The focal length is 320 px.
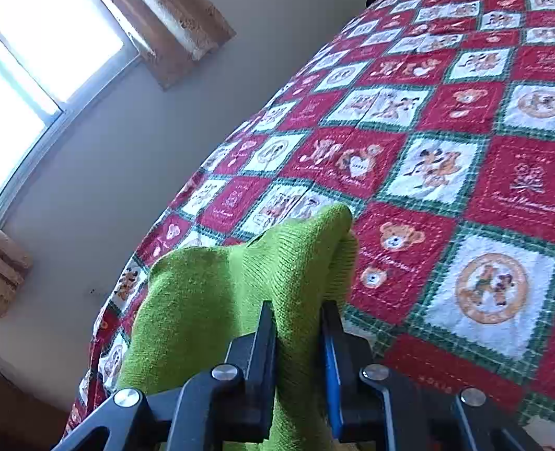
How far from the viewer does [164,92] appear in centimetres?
119.2

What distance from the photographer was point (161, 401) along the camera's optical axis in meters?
0.074

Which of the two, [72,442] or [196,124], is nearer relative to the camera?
[72,442]

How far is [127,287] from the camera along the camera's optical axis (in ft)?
1.493

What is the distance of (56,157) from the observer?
1.049m

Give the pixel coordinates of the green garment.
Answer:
[239,285]

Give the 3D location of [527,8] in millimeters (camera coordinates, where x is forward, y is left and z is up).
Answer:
(316, -406, 365)

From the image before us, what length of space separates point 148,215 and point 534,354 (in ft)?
4.461

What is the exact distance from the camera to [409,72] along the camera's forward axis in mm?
381

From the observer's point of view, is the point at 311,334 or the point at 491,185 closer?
the point at 311,334

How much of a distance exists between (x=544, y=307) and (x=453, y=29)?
1.565 ft

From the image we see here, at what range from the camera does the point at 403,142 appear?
30.3 centimetres

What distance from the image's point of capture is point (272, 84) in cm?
139.8

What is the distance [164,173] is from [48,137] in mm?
540

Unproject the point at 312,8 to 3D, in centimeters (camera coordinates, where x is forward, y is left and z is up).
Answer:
(138.6, -16.7, 112.3)

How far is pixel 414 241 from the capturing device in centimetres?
23.0

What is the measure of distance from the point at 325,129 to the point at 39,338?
145.0 cm

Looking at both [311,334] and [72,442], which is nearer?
[72,442]
